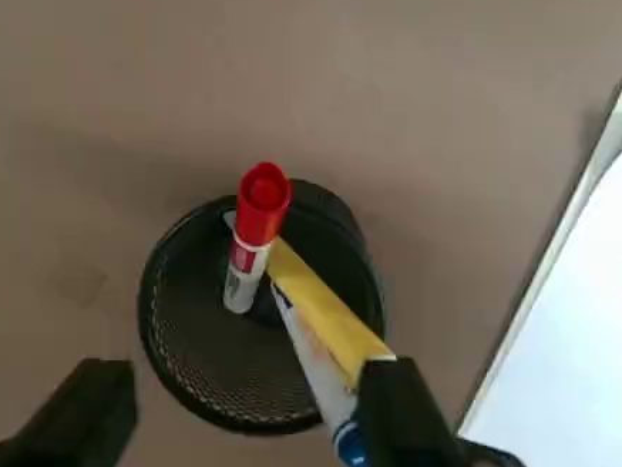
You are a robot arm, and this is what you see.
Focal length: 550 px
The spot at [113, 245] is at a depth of 29.3 centimeters.
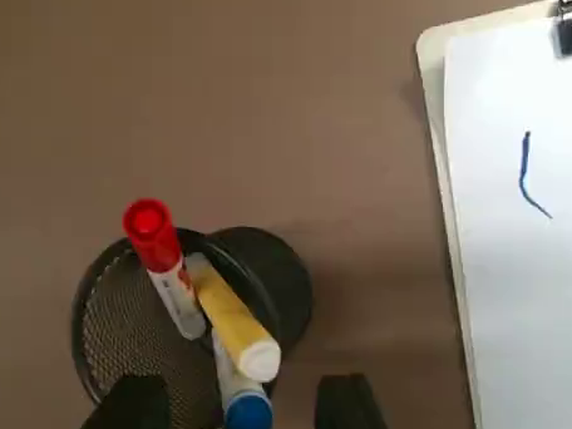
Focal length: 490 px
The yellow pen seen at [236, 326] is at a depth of 17.6 centimeters.
